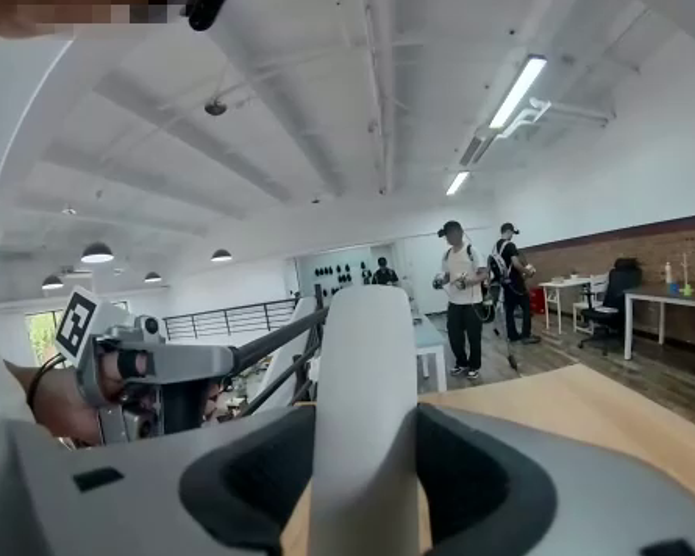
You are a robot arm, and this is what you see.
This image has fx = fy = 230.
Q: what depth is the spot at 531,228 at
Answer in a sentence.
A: The distance from the camera to the spot at 531,228 comes out to 13.0 ft.
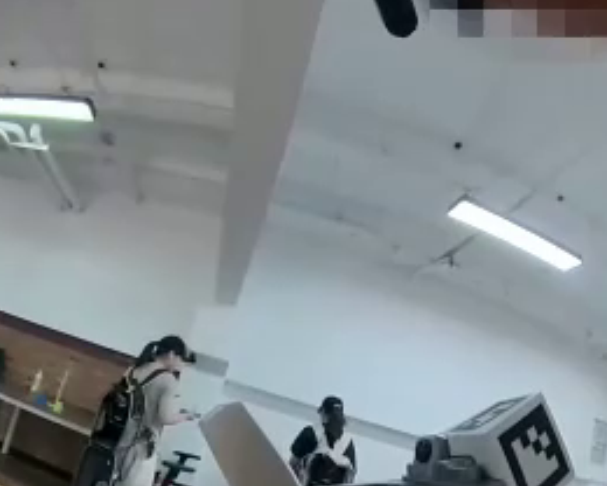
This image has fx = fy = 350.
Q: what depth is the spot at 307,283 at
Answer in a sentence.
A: The distance from the camera to the spot at 307,283 comes out to 12.2 ft.
